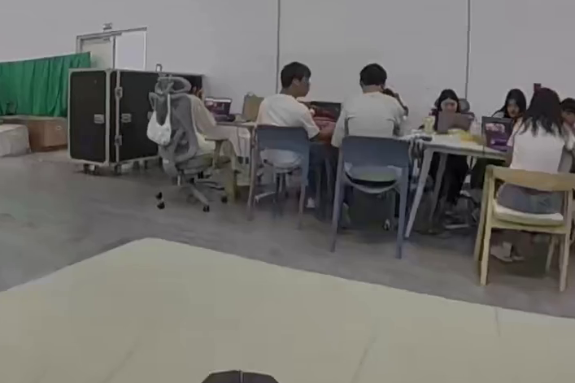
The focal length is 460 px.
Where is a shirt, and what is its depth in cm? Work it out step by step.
Location: (374, 110)
Endpoints: (337, 122), (404, 109)
Size in the image = sqrt((404 - 337)^2 + (122 - 109)^2) = 68 px
Real size: about 46.2 cm
Depth = focal length * real size / size in the image = 460 * 46.2 / 68 = 312.5 cm
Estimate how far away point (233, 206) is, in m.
4.288
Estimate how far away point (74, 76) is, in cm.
540.7
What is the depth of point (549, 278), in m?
2.576
